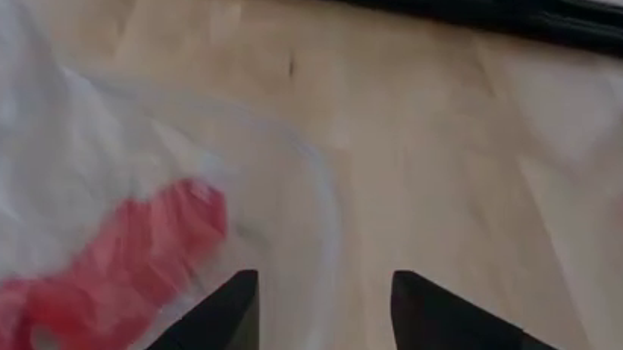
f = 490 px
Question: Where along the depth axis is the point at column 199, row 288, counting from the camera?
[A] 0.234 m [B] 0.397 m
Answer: A

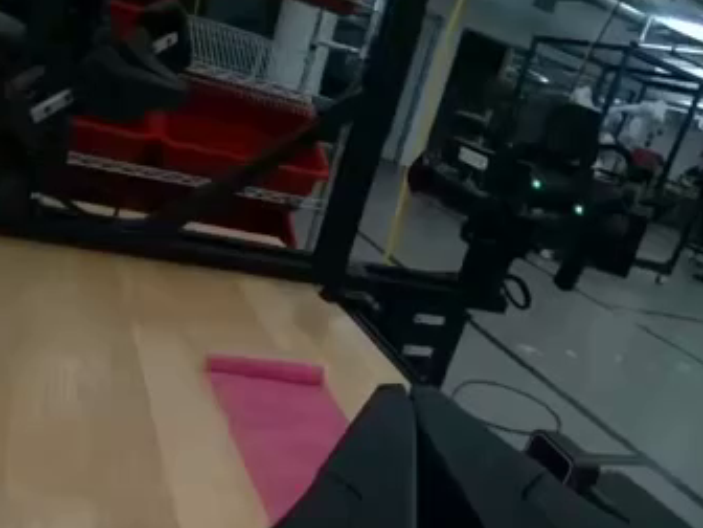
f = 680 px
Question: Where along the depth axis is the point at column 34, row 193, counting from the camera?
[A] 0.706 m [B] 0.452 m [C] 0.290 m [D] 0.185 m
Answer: A

